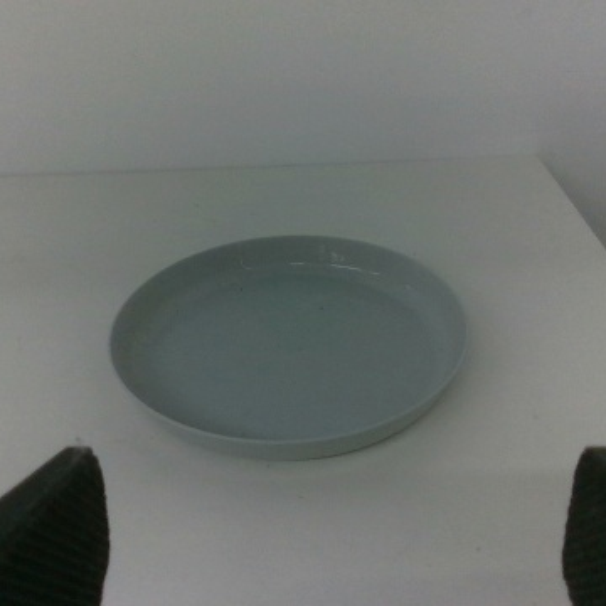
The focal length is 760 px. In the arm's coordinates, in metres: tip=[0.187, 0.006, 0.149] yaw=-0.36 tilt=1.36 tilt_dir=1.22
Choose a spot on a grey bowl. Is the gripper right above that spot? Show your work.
Grey bowl: pixel (288, 342)
Going straight down, the gripper lands: below the picture
Offset right in the picture ≈ -0.015 m
Offset up in the picture ≈ 0.250 m
Picture right, in the arm's axes = (cos(yaw), sin(yaw)) = (cos(-0.36), sin(-0.36)) = (0.936, -0.352)
Picture up, in the arm's axes = (-sin(yaw), cos(yaw)) = (0.352, 0.936)
Move = offset right × picture right + offset up × picture up = -0.015 × (0.936, -0.352) + 0.250 × (0.352, 0.936) = (0.074, 0.239) m
New position = tip + move = (0.187, 0.006) + (0.074, 0.239) = (0.261, 0.245) m
Distance to move = √(0.074² + 0.239²) = 0.250 m
Lined up (within 0.02 m)? 0.250 ≥ 0.02, so no
